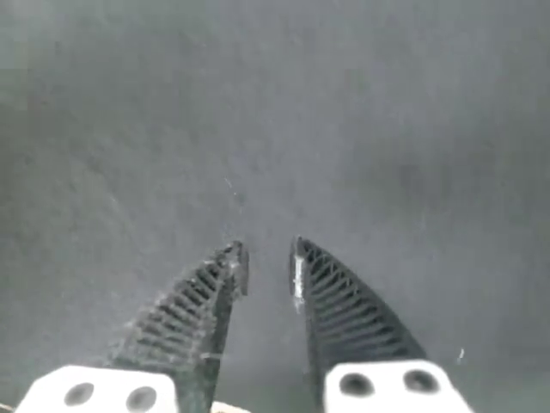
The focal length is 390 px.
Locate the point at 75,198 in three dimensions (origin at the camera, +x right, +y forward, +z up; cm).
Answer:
(-9.2, 18.5, 0.1)

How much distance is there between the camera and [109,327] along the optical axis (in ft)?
0.682

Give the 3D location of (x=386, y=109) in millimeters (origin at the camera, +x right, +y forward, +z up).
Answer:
(52, 175, 41)

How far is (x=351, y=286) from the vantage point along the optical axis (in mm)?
105

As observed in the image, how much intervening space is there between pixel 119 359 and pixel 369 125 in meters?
0.139

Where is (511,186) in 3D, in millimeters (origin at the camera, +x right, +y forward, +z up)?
(115, 187, 7)

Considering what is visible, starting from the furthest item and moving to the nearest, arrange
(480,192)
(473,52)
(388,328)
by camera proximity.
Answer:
(480,192) > (473,52) > (388,328)

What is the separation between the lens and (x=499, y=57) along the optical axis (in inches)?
6.62

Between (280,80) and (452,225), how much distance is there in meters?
0.110

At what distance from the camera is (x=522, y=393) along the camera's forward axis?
22.9 centimetres

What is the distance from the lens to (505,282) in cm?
20.4

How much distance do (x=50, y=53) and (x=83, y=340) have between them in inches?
5.67

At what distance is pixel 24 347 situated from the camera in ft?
0.692

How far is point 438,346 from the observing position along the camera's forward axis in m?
0.216

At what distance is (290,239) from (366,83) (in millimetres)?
81

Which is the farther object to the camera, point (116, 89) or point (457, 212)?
point (457, 212)

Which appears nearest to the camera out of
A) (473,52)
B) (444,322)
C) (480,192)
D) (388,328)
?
(388,328)

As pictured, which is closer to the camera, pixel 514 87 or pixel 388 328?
pixel 388 328

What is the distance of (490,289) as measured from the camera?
205mm

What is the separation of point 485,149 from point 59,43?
19.2cm

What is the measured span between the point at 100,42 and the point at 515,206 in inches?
8.01

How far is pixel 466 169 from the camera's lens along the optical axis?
184 millimetres

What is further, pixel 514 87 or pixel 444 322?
pixel 444 322
